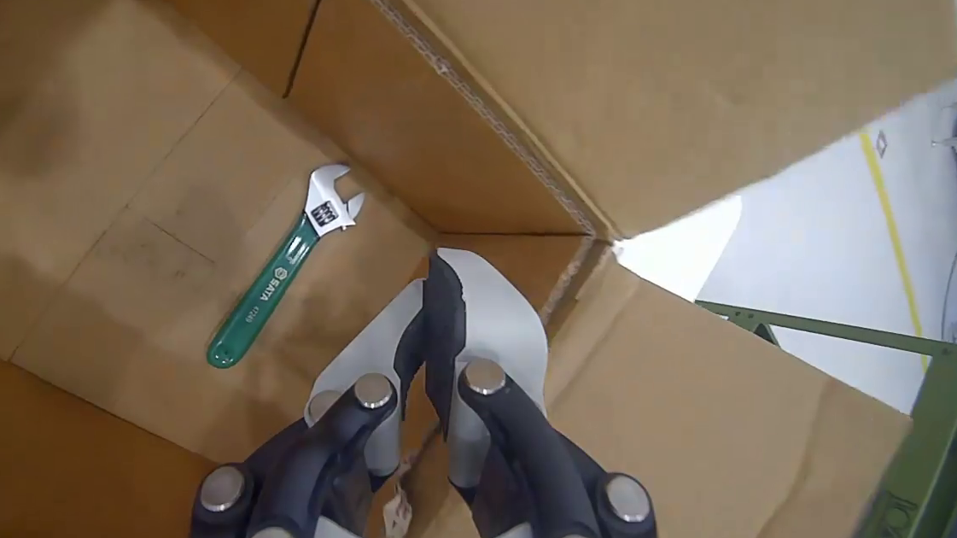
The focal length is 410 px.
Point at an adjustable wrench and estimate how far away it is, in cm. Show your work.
Location: (283, 271)
Endpoints: (232, 367), (337, 191)
Apparent size = √((337 − 232)² + (367 − 191)²) = 205 px
Physical size ≈ 13.4 cm
Depth = focal length × physical size / apparent size = 410 × 13.4 / 205 = 26.8 cm
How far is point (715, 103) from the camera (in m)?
0.127
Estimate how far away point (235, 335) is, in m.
0.265
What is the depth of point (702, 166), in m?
0.145
